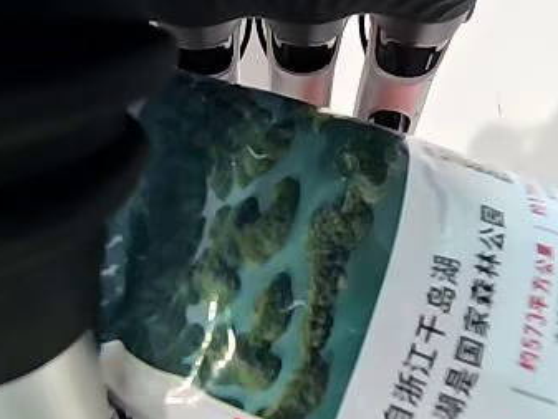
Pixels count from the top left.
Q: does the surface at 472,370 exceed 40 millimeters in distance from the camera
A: yep
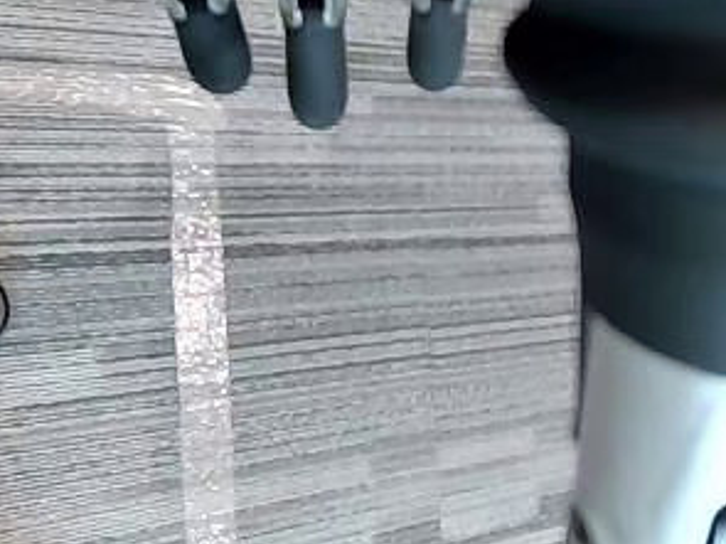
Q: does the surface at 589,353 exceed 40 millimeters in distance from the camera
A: yep
